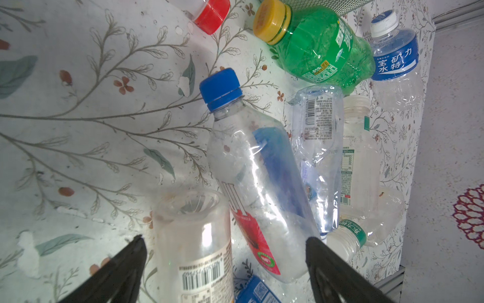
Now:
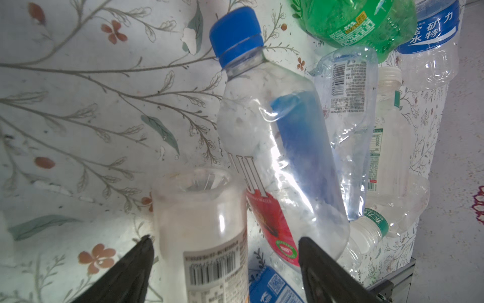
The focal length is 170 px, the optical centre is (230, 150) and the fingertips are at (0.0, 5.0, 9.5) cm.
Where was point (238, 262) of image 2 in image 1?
[222, 271]
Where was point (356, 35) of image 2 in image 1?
[323, 76]
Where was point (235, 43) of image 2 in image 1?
[219, 95]
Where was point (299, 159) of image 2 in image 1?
[271, 185]
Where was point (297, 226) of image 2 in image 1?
[273, 240]
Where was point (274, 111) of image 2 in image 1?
[251, 147]
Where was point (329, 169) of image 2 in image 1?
[298, 192]
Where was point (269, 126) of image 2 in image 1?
[247, 159]
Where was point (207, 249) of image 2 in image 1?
[197, 260]
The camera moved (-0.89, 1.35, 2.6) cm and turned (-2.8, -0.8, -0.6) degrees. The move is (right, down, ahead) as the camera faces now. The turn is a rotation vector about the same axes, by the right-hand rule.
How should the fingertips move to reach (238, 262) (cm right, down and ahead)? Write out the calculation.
Same point in image 1: (222, 271)
Lens distortion: small, but non-square pixels can throw off triangulation
Depth by eye ≈ 9.7 cm
Right of the camera ≈ 0.5 cm
Down from the camera ≈ 6.1 cm
From the fingertips = (right, down, depth) − fingertips = (0.5, 6.1, 9.7) − (0.0, 5.0, 9.5) = (0.5, 1.1, 0.2) cm
Would the fingertips close on that exact spot? yes
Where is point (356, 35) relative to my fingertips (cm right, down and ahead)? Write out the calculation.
Same point in image 1: (323, 76)
Lens distortion: small
With the camera's turn undone = (323, 76) rotated by (2.8, 0.8, 0.6) degrees = (329, 66)
Shift in y = 66 − 35 = 31 px
Pixels from centre = 66 − 150 = -84 px
Depth = (focal length × move down − pixels from centre × move ahead) ÷ shift = (170 × 1.35 − (-84) × 2.6) ÷ 31 = (229.5 − (-218.4)) ÷ 31 = 447.9 ÷ 31 = 14.4 cm
Right of the camera ≈ 10.7 cm
Down from the camera ≈ -9.1 cm
From the fingertips = (right, down, depth) − fingertips = (10.7, -9.1, 14.4) − (0.0, 5.0, 9.5) = (10.7, -14.1, 4.9) cm
Would the fingertips close on that exact spot? no
